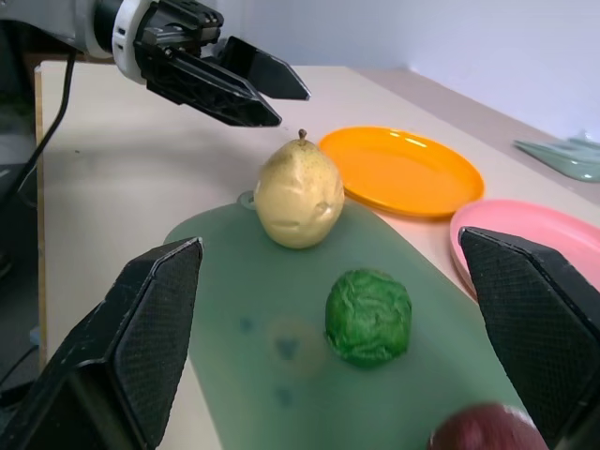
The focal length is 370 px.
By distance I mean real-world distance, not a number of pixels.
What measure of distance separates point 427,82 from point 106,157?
0.705m

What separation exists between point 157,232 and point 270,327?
0.131 metres

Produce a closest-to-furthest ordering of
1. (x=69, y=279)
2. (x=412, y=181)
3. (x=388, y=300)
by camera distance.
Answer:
1. (x=388, y=300)
2. (x=69, y=279)
3. (x=412, y=181)

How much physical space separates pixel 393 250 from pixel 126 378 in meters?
0.292

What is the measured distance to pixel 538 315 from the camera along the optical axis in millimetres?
70

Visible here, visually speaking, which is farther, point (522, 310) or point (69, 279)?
point (69, 279)

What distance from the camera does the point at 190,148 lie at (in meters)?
0.423

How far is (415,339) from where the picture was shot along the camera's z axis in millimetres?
255

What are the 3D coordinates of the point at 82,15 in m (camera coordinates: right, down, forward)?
(-0.137, -0.134, 0.234)

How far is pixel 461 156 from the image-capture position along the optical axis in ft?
1.706

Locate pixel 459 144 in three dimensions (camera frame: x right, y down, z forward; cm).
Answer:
(24.8, -11.9, 55.3)

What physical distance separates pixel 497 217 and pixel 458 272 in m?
0.112

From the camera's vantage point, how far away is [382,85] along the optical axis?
758 millimetres

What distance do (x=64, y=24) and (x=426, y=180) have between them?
0.375 m

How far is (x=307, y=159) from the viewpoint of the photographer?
0.896 feet

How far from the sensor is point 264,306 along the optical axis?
0.260 meters

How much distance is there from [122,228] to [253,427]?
0.642 feet

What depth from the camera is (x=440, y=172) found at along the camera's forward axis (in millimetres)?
463

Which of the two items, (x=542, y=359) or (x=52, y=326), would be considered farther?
(x=52, y=326)

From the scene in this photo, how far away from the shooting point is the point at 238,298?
262 millimetres

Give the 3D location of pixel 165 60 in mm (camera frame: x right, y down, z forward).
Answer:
(-77, -97, 218)

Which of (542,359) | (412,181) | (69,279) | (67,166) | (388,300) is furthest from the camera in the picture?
(412,181)

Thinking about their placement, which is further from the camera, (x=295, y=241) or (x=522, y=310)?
(x=295, y=241)
